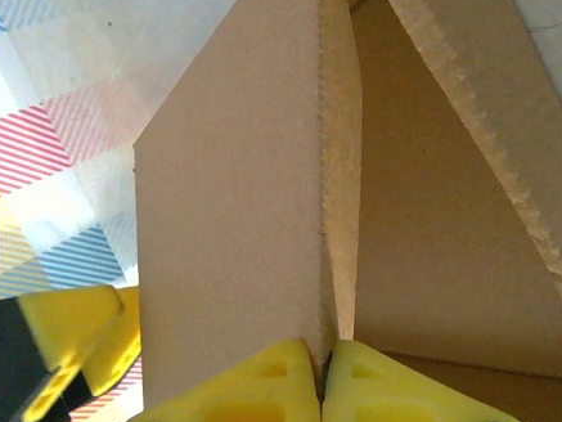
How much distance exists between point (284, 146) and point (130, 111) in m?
0.278

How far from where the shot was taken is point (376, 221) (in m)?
0.193

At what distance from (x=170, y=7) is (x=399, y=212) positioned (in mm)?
154

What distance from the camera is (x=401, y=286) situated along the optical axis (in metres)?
0.197

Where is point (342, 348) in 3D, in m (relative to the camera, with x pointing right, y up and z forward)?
(0.011, -0.023, 0.088)

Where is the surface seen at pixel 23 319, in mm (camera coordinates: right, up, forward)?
(-108, -46, 222)

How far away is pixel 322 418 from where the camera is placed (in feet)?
0.222

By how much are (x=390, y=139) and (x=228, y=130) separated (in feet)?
0.187

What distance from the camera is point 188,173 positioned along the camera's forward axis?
18.1 centimetres

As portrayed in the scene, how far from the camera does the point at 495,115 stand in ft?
0.326

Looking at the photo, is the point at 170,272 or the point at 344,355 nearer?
the point at 344,355

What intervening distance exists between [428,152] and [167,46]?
168 mm

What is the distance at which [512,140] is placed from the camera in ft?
0.331

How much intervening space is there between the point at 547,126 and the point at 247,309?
0.083m

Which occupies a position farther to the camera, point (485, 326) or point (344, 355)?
point (485, 326)

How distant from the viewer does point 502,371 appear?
6.84 inches

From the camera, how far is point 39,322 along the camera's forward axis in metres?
0.221

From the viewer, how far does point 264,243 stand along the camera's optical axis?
0.387ft

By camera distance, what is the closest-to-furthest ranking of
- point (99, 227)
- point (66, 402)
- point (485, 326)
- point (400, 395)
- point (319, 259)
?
point (400, 395) < point (319, 259) < point (485, 326) < point (66, 402) < point (99, 227)

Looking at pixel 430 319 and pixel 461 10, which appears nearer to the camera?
pixel 461 10

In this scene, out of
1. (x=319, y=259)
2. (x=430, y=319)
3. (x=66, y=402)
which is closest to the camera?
(x=319, y=259)

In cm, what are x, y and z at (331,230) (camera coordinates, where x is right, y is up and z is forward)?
(0.9, -0.4, 9.3)

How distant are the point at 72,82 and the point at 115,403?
1.764 ft
